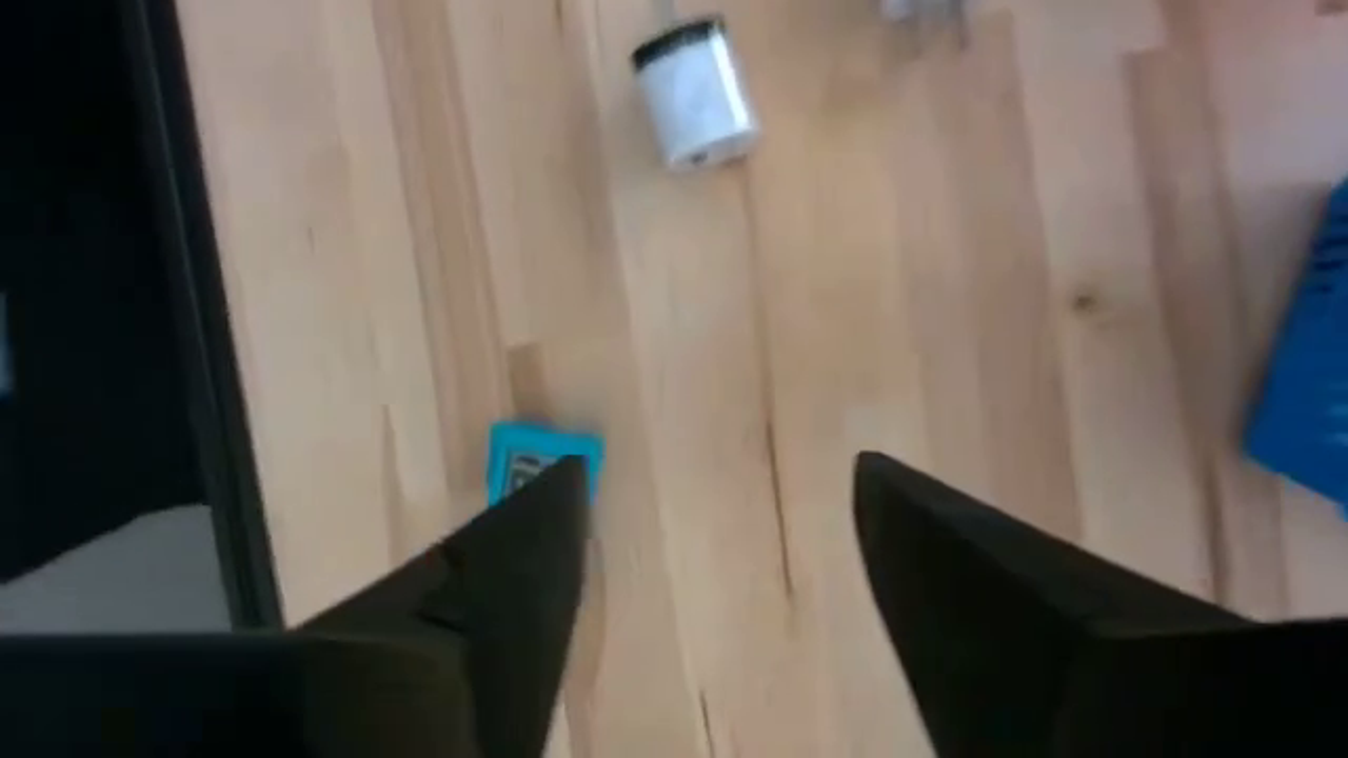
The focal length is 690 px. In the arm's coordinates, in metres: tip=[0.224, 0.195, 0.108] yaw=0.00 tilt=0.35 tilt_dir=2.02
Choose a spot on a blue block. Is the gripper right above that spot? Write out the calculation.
Blue block: pixel (1298, 422)
Spot straight below the gripper: (759, 414)
Gap right in the image ≈ 0.151 m
Gap up in the image ≈ 0.002 m
Image right, in the arm's axes = (cos(yaw), sin(yaw)) = (cos(0.00), sin(0.00)) = (1.000, 0.000)
Image up, in the arm's axes = (-sin(yaw), cos(yaw)) = (0.000, 1.000)
Move = gap right * image right + gap up * image up = 0.151 * (1.000, 0.000) + 0.002 * (0.000, 1.000) = (0.151, 0.002) m
Target = tip + move = (0.224, 0.195) + (0.151, 0.002) = (0.375, 0.197) m
Length of the move = sqrt(0.151^2 + 0.002^2) = 0.151 m
Lined up (within 0.02 m)? 0.151 >= 0.02, so no
